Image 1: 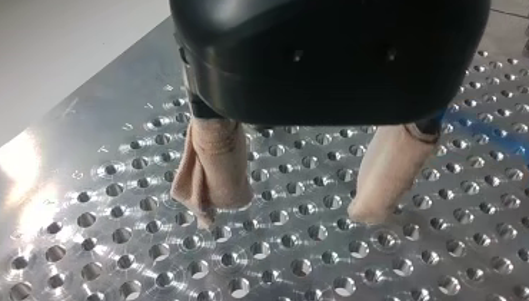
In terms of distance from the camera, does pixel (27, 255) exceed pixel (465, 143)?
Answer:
No
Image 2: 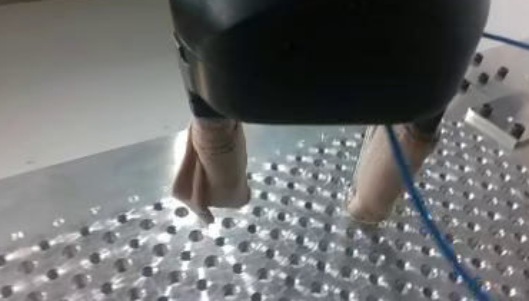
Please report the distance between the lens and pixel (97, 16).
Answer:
About 205.9cm
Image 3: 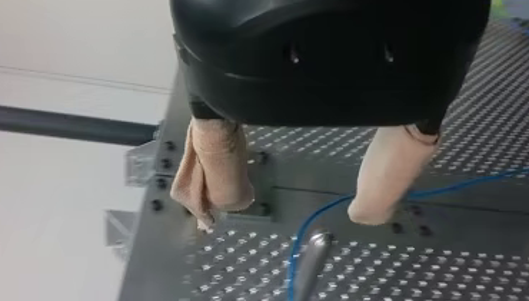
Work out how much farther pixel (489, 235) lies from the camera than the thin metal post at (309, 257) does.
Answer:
About 25.0cm
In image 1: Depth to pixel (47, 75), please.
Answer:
About 29.0cm
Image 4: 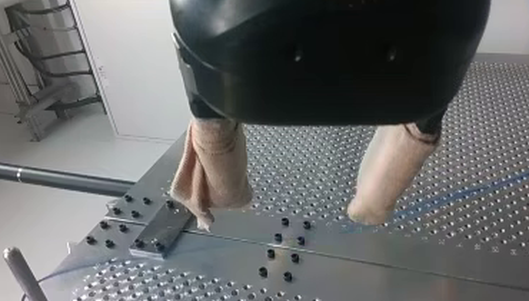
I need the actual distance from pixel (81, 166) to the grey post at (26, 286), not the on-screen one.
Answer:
About 175.2cm
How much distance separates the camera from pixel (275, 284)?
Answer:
About 48.9cm
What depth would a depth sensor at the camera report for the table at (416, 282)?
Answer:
About 47.1cm
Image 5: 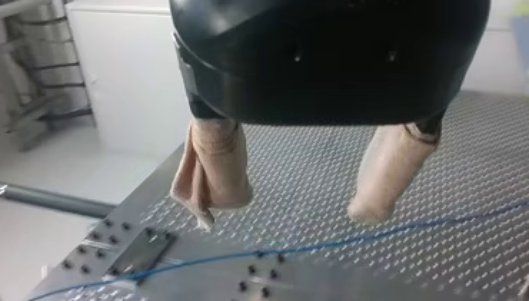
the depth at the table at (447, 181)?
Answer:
About 72.2cm
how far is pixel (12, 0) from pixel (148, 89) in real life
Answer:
About 86.2cm
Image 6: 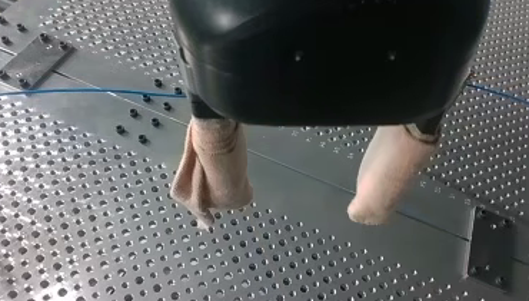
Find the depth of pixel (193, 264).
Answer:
About 46.4cm
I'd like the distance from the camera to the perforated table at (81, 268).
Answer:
About 44.3cm
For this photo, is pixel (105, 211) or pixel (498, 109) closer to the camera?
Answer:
Pixel (105, 211)
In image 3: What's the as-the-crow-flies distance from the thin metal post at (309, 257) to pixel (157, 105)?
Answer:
About 153.7cm
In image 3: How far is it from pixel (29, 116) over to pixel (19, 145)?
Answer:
About 104.0cm
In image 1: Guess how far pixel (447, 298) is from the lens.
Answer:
About 17.9cm
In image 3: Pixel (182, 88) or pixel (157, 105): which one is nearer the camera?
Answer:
Pixel (182, 88)
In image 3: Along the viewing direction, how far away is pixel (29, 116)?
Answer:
About 52.2cm
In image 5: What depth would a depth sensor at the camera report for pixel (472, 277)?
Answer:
About 53.8cm
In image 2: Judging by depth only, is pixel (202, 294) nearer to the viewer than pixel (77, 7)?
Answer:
Yes
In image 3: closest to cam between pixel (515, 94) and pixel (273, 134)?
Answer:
Pixel (273, 134)
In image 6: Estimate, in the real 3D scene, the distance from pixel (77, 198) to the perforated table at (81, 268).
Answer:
About 8.3cm
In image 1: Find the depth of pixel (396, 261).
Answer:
About 19.2cm
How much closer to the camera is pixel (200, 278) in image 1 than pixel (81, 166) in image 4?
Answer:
180.4cm
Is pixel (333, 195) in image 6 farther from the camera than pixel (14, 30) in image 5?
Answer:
No
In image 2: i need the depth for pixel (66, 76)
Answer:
About 163.3cm
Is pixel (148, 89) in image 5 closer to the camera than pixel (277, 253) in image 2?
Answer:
No
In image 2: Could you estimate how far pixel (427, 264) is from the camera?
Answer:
About 23.6cm
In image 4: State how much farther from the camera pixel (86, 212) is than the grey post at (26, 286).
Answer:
About 140.2cm
